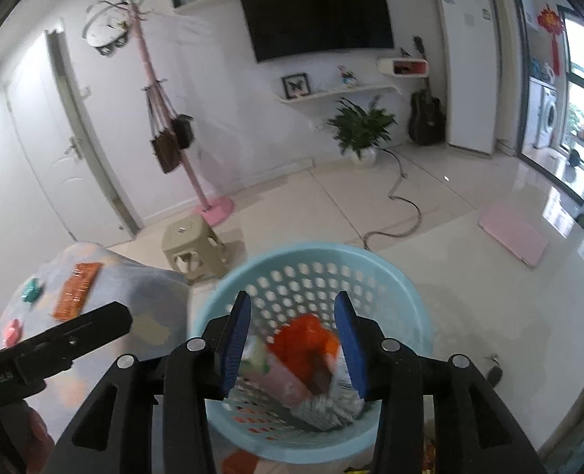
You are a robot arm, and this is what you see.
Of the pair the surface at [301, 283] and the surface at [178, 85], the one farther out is the surface at [178, 85].
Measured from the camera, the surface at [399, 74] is 1.35 meters away.
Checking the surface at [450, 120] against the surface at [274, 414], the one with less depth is the surface at [274, 414].
